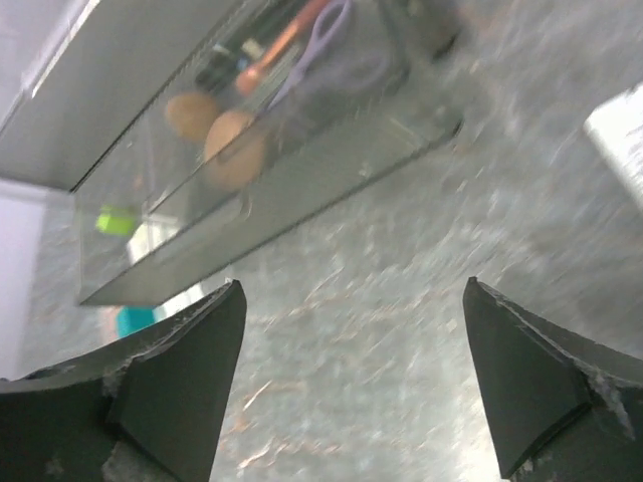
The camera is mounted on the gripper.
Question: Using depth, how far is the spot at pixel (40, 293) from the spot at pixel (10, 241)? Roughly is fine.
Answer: 14 cm

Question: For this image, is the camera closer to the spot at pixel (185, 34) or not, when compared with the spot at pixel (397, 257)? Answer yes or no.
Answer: Yes

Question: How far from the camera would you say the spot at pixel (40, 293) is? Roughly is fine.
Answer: 61 cm

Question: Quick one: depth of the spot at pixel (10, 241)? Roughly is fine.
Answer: 69 cm

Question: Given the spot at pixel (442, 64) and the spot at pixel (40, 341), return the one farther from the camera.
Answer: The spot at pixel (40, 341)

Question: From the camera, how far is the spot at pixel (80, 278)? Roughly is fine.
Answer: 53 cm

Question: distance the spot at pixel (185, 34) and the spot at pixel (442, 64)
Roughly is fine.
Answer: 14 cm

